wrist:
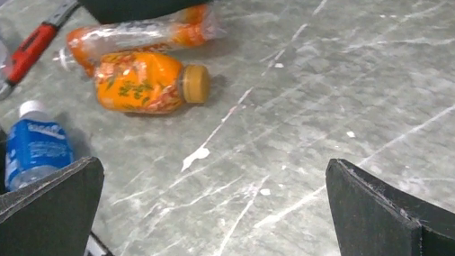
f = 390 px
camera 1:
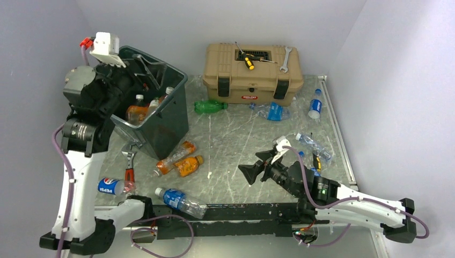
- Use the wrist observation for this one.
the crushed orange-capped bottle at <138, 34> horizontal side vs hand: left
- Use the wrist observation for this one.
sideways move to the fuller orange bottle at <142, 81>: left 0.08 meters
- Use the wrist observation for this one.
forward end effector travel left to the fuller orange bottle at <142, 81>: 0.21 meters
